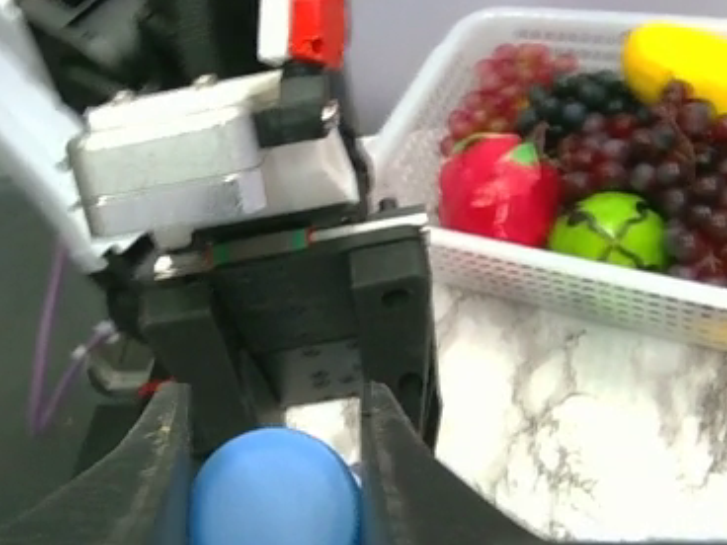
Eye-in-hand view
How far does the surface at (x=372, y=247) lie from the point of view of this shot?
21.8 centimetres
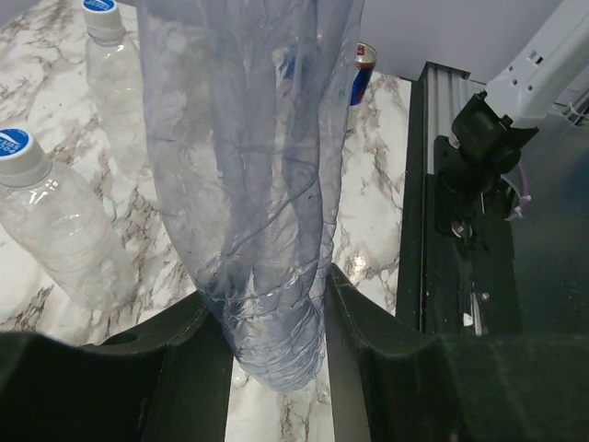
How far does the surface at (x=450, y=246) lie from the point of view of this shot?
49.2 centimetres
